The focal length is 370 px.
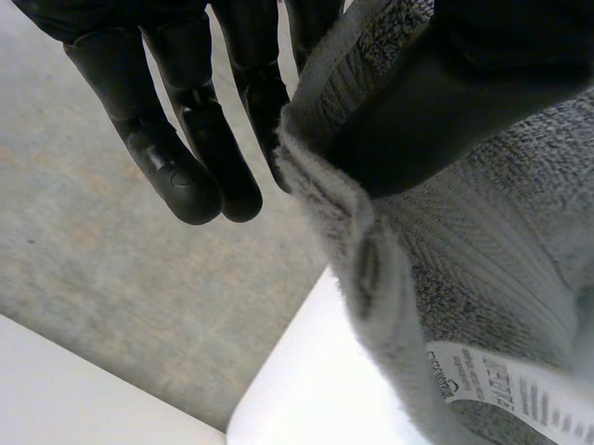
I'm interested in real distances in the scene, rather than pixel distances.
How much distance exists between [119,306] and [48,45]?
1.527 feet

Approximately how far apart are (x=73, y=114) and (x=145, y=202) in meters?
0.191

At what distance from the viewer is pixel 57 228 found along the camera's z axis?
0.621m

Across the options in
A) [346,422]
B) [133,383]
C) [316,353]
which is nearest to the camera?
[346,422]

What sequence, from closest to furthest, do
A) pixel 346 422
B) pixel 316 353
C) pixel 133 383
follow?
pixel 346 422 → pixel 316 353 → pixel 133 383

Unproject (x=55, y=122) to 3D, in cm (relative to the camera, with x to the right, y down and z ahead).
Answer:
(-41.6, -17.7, 61.9)

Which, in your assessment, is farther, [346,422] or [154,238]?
[154,238]

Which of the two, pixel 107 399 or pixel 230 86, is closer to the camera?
pixel 107 399

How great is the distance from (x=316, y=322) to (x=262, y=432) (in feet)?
0.611

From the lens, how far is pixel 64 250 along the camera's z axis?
2.048 ft

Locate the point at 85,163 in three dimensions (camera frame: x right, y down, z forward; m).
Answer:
(-0.370, -0.109, 0.632)

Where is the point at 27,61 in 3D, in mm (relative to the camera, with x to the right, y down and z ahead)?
(-454, -275, 606)

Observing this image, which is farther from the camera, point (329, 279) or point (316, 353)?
point (329, 279)

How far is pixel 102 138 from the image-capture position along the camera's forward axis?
0.638 metres

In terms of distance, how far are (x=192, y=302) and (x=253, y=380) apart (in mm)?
196

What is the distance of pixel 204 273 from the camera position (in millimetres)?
687

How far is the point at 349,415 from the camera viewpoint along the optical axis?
0.390 metres

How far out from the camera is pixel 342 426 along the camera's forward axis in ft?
1.278

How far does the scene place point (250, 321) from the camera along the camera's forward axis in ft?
2.330

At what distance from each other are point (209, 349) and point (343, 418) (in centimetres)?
36.9

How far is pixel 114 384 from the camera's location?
0.619m

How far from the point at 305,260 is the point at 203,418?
359 millimetres

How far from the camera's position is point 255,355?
0.714m
